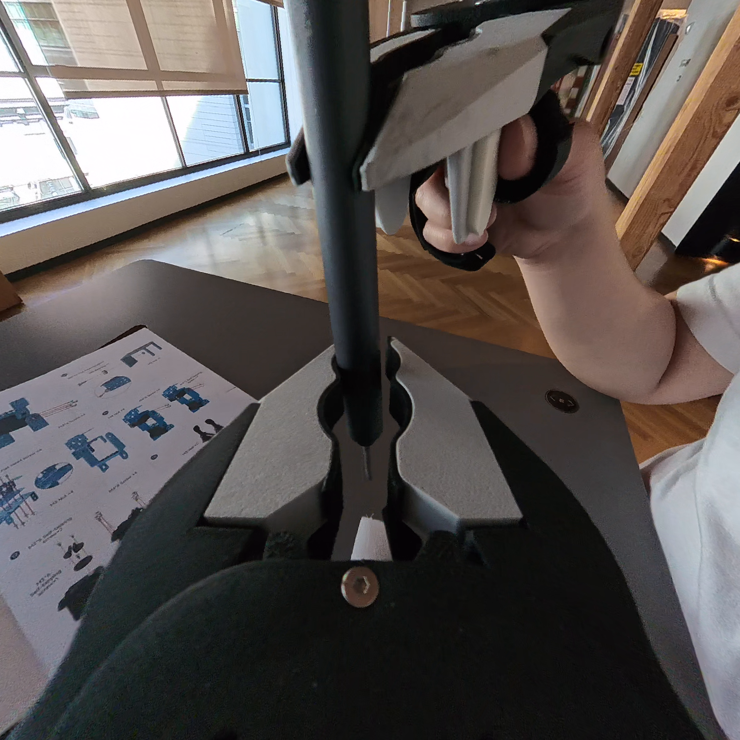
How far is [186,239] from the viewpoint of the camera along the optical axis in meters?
3.15

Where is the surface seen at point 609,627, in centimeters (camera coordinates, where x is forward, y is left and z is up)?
(4.9, -3.7, -4.0)

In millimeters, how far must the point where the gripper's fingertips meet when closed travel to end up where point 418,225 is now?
87

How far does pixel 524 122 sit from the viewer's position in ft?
0.33

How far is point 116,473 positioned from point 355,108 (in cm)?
32.4

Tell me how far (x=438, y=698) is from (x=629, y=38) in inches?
179.83

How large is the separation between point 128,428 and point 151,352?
11.4 cm

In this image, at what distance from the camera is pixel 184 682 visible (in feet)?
0.14

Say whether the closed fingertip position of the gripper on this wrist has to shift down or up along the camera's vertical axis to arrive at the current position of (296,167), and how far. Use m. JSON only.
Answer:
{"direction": "up", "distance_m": 0.038}

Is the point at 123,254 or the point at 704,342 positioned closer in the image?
the point at 704,342

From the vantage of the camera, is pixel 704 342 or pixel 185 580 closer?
pixel 185 580

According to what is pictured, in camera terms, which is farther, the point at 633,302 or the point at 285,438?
the point at 633,302

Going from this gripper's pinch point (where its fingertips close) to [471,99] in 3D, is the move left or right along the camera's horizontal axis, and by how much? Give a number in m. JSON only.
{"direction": "right", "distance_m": 0.026}

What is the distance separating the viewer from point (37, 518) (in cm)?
23.4

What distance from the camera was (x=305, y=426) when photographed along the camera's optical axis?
0.282 ft

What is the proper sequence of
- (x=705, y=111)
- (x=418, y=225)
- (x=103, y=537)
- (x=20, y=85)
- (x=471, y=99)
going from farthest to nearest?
(x=20, y=85)
(x=705, y=111)
(x=103, y=537)
(x=418, y=225)
(x=471, y=99)

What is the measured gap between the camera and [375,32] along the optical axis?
15.566ft

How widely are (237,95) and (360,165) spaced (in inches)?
224.63

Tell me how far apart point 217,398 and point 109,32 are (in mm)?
4420

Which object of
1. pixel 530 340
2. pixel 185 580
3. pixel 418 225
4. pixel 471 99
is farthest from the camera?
pixel 530 340

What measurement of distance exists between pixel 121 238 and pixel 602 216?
13.417 feet

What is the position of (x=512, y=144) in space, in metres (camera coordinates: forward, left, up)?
(0.104, -0.048, 0.075)

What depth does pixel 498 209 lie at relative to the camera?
0.594 feet

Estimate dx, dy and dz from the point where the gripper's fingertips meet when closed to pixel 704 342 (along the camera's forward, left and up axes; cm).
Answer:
(10.3, -27.6, 0.8)

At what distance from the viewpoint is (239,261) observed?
9.417 ft

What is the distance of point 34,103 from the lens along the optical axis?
2466 millimetres

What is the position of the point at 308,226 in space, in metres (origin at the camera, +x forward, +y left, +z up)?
(3.607, 0.719, 1.672)
